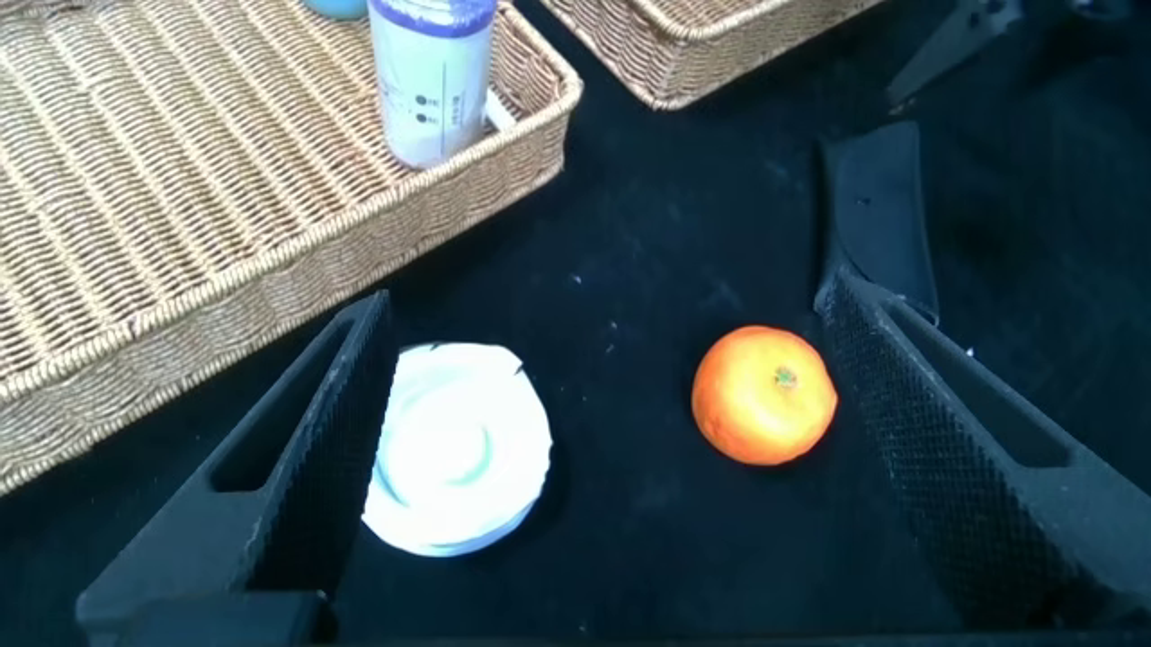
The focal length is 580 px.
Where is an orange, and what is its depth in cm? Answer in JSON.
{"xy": [765, 398], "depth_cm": 29.6}
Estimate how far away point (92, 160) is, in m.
0.338
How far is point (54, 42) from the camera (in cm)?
37.0
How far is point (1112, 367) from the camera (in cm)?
39.7
